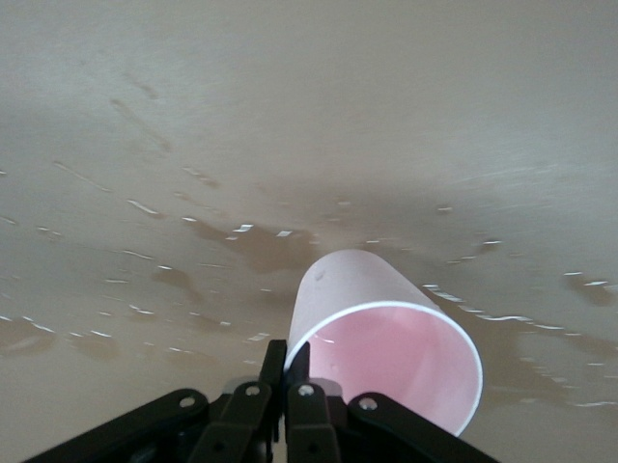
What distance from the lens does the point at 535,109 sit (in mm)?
252

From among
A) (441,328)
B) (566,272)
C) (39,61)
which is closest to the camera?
(441,328)

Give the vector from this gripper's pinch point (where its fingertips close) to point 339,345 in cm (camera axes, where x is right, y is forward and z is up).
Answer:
(2.7, 5.9, -0.3)

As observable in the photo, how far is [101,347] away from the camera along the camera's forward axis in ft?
0.895

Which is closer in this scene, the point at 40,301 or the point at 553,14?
the point at 553,14

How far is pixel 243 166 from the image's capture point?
249 mm

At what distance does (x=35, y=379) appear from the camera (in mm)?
275

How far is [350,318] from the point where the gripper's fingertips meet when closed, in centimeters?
7.9

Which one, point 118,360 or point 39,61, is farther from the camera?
point 118,360

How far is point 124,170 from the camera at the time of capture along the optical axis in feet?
0.804

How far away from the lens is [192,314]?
27.1cm

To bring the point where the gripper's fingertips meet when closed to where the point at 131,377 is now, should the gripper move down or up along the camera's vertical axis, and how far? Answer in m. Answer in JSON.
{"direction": "down", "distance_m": 0.045}

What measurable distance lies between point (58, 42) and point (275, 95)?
0.440 feet

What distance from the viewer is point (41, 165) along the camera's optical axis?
24.1 cm

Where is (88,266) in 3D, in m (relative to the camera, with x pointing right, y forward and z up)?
(-0.156, 0.258, -0.022)

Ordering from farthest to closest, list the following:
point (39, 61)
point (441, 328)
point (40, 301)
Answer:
point (40, 301) > point (39, 61) > point (441, 328)

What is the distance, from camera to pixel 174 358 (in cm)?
27.8

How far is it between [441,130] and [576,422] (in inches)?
10.84

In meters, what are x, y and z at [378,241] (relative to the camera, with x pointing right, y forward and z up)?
(0.047, 0.267, -0.004)

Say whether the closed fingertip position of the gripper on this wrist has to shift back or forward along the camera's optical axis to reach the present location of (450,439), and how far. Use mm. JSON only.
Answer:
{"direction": "back", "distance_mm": 70}

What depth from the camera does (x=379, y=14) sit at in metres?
0.233

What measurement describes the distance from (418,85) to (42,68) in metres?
0.236

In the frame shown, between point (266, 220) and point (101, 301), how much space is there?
5.17 inches

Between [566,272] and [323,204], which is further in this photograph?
[566,272]

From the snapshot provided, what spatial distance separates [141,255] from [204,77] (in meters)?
0.126

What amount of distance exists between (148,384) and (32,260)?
4.74 inches

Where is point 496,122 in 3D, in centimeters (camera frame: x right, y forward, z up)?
(12.6, 25.3, 7.7)
